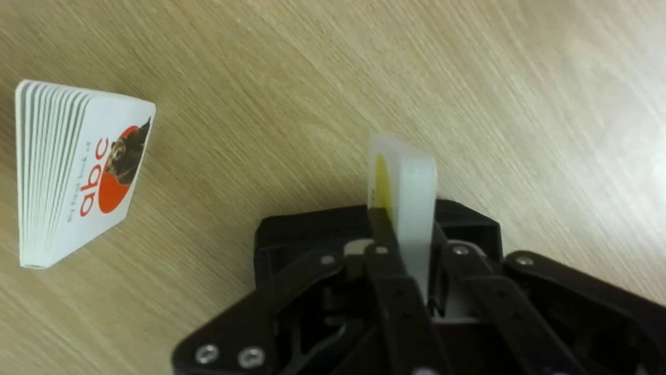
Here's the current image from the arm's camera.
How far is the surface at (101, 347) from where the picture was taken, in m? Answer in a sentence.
The surface at (101, 347) lies at roughly 0.304 m from the camera.
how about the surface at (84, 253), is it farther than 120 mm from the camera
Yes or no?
yes
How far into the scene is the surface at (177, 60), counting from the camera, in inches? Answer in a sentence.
Relative to the camera, the surface at (177, 60) sits at a depth of 10.7 in.
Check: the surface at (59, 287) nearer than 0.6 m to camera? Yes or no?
yes
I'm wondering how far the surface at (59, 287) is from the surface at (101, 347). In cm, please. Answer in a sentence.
A string stretched from the surface at (101, 347) to the surface at (59, 287) would measure 5.8 cm.
